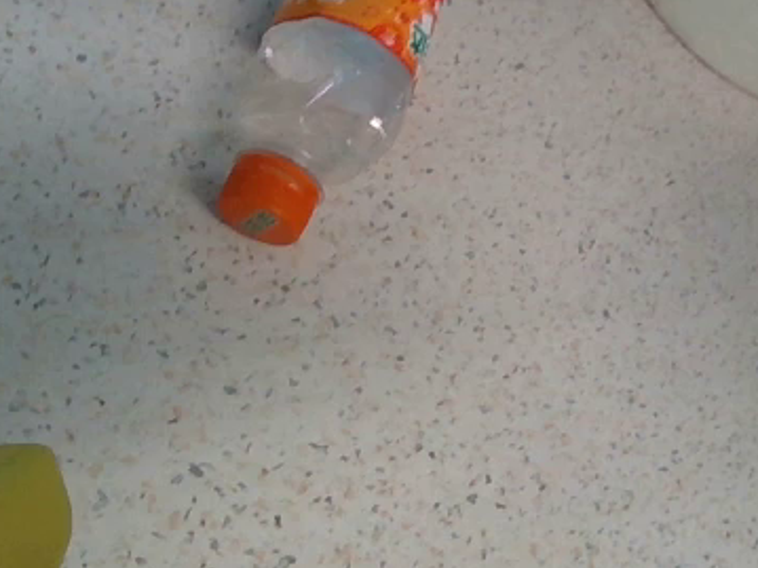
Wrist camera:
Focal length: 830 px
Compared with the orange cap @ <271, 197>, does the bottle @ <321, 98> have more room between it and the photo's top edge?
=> no
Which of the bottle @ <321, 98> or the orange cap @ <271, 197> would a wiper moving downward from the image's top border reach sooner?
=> the bottle
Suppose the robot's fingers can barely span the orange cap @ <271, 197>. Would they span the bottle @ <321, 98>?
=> no
